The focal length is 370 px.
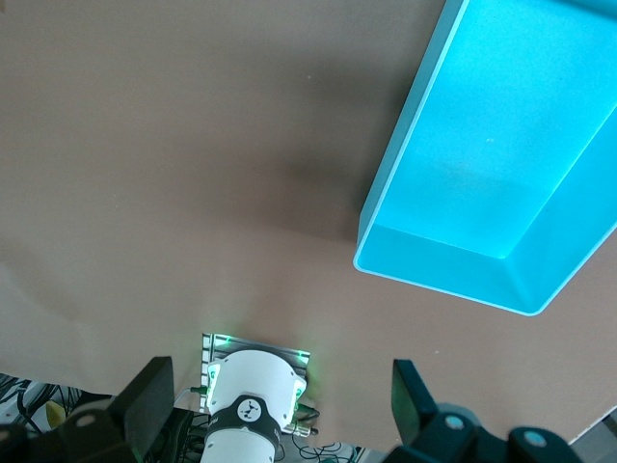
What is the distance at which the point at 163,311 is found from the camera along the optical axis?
64.5cm

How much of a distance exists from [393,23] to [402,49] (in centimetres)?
2.7

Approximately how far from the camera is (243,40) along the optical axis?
404 mm

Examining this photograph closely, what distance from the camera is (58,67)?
1.423ft

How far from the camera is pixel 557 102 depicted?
1.347 ft

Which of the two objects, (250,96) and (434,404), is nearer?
(434,404)

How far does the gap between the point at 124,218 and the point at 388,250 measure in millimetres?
380

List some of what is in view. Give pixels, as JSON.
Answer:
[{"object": "bin", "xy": [410, 155]}]

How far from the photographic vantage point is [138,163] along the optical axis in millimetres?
494

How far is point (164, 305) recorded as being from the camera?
0.637 metres

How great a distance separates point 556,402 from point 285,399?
0.511 m

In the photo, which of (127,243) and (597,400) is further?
(597,400)

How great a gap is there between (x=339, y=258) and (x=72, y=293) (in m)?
0.468

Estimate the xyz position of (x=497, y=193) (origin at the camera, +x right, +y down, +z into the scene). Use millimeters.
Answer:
(239, -51, 475)

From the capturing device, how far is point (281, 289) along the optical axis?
0.596 metres

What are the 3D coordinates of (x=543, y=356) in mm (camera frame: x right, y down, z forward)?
(398, 211, 633)

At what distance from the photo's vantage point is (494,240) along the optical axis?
20.15 inches

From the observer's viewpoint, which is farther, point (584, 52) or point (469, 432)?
point (584, 52)
